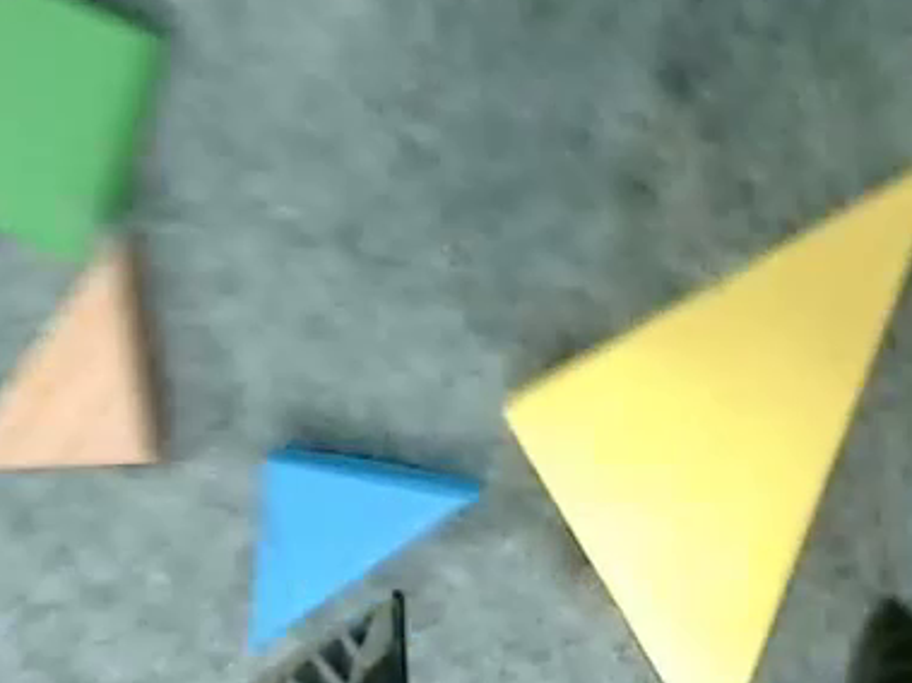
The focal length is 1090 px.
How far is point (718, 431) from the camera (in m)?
0.157
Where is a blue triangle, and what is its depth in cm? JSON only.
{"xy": [338, 535], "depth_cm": 16.4}
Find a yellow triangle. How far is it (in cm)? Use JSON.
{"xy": [737, 431], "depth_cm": 15.7}
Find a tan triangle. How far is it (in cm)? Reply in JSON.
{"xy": [75, 385], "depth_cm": 15.9}
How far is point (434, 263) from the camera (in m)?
0.159
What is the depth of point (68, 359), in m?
0.157
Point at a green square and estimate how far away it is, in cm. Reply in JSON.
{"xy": [10, 94], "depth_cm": 14.7}
